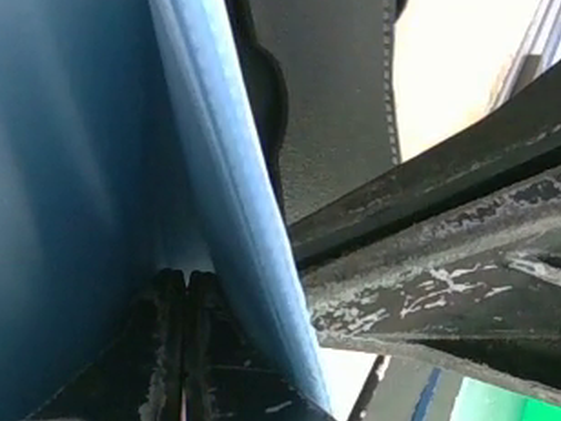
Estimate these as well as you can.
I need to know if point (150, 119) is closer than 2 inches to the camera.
no

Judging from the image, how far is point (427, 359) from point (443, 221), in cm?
3.1 centimetres

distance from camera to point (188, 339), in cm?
10.8 centimetres

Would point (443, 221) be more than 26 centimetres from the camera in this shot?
no

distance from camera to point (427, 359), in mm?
133 millimetres

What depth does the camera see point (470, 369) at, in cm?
13.5 centimetres

